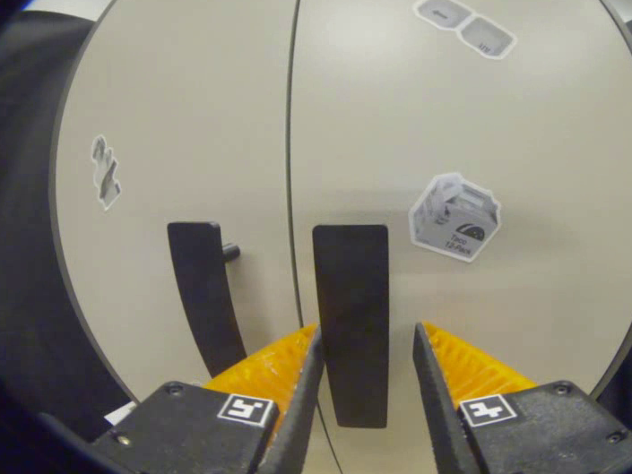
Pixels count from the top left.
Need the farther of pixel 257,304 and pixel 336,286 from the camera.
Answer:
It would be pixel 257,304.
quick q: pixel 223,357 under 10 in from the cam? (yes/no)
Answer:
yes
Given 10 in, is pixel 324,134 nearer the camera than that? (yes/no)
Answer:
yes
